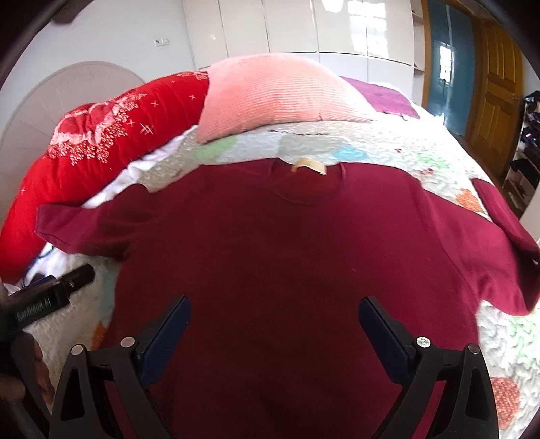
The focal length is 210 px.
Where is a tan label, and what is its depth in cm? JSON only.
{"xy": [310, 164], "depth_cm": 28.0}
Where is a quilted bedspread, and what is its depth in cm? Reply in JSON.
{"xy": [388, 149], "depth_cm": 31.0}
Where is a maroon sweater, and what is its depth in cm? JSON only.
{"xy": [287, 253], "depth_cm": 18.7}
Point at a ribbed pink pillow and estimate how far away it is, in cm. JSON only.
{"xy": [277, 95], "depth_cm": 35.4}
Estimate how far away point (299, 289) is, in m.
0.163
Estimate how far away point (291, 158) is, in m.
0.307
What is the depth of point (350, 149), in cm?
31.2
